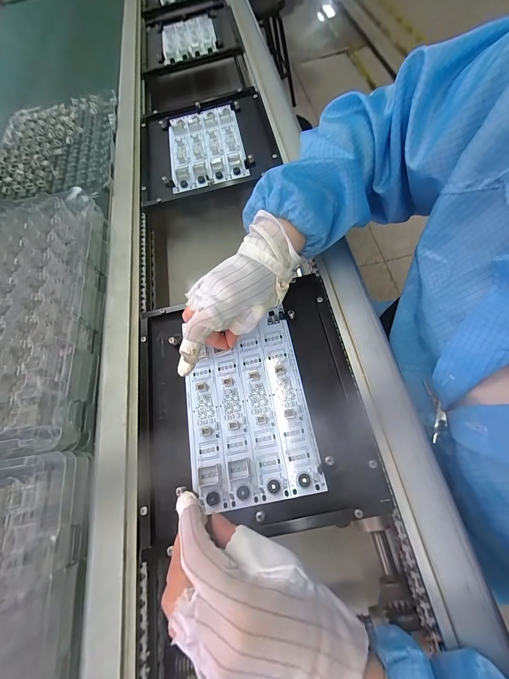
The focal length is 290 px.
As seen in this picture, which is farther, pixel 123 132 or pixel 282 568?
pixel 123 132

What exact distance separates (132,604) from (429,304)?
0.387m

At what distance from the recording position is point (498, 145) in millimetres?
189

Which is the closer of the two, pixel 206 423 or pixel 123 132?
pixel 206 423

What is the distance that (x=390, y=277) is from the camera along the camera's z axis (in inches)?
46.29

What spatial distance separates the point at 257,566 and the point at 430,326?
9.84 inches

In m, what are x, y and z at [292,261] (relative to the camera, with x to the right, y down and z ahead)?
(0.039, -0.081, 0.291)

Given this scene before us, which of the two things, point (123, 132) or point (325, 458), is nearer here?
point (325, 458)

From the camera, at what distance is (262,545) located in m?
0.218

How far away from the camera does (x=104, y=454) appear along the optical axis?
32.6 centimetres

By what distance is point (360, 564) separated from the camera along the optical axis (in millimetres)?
349

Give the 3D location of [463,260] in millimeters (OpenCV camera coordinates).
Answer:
(179, -69, 242)

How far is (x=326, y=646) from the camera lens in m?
0.185

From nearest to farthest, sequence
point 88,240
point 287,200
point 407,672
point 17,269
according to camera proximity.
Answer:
point 407,672 < point 287,200 < point 17,269 < point 88,240

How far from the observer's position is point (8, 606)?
24.3 centimetres

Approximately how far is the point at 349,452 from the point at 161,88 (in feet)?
2.979

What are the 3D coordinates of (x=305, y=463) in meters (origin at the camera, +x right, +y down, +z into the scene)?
(0.051, 0.120, 0.295)

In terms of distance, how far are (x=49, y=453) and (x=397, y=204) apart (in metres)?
0.446

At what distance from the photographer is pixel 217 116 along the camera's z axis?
1.715 feet

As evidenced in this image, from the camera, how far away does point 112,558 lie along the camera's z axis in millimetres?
286

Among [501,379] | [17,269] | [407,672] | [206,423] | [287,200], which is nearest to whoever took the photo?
[407,672]

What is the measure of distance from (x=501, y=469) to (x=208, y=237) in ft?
1.817

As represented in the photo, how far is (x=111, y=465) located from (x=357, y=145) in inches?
16.79
